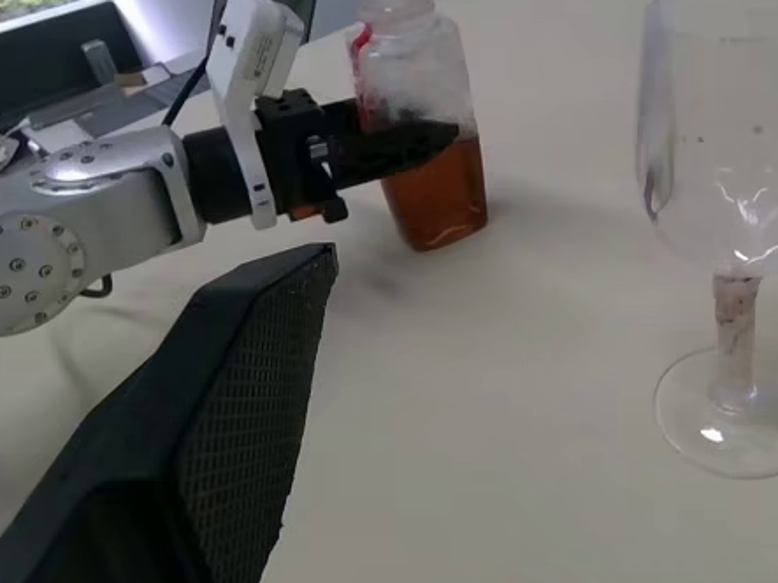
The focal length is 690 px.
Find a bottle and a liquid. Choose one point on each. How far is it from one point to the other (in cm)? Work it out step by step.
Bottle: at (404, 46), depth ≈ 34.6 cm
Liquid: at (439, 204), depth ≈ 40.2 cm
Difference in the image plane ≈ 8.1 cm
Depth difference = 40.2 − 34.6 = 5.6 cm
Straight-line distance = √(difference in the image plane² + depth difference²) = √(8.1² + 5.6²) = 9.8 cm
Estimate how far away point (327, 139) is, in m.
0.347
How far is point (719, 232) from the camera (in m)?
0.207
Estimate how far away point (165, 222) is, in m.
0.329
